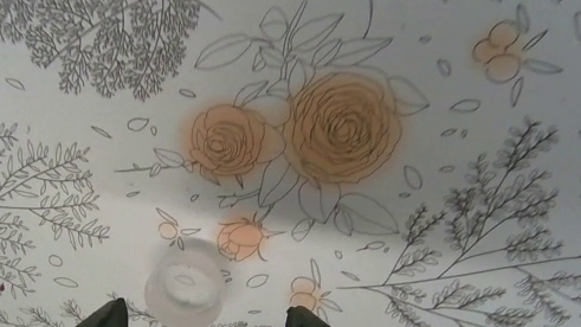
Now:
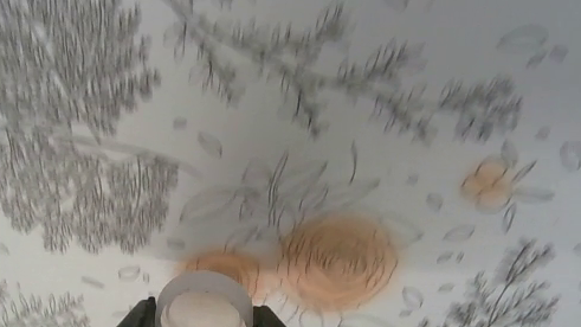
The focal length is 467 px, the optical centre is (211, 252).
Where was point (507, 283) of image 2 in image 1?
[508, 169]
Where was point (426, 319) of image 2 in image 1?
[424, 204]
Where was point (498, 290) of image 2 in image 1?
[499, 177]
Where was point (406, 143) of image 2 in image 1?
out of view
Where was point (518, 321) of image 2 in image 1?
[516, 215]
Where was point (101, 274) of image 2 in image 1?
[110, 122]
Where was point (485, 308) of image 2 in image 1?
[484, 197]
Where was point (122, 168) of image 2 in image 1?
[146, 4]
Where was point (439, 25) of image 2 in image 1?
out of view
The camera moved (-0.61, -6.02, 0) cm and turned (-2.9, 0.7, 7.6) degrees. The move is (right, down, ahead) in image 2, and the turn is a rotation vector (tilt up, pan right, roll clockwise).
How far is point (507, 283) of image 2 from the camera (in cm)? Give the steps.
Same point in image 1: (508, 169)
Lens distortion: small
Without the rotation = (508, 169) rotated by (2.9, -0.7, -7.6) degrees = (489, 107)
Parallax in y = 107 - 283 = -176 px
Pixels from centre = 107 - 252 = -145 px
Depth = (focal length · move down - pixels from centre · move ahead) / parallax = (467 · (-6.02) - (-145) · 0) / (-176) = (-2811.34 - 0) / (-176) = -2811.34 / (-176) = 16.0 cm
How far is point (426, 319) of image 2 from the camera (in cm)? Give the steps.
Same point in image 1: (424, 204)
Lens distortion: small
Without the rotation = (424, 204) rotated by (2.9, -0.7, -7.6) degrees = (409, 153)
Parallax in y = 153 - 319 = -166 px
Pixels from centre = 153 - 252 = -99 px
Depth = (focal length · move down - pixels from centre · move ahead) / parallax = (467 · (-6.02) - (-99) · 0) / (-166) = (-2811.34 - 0) / (-166) = -2811.34 / (-166) = 16.9 cm
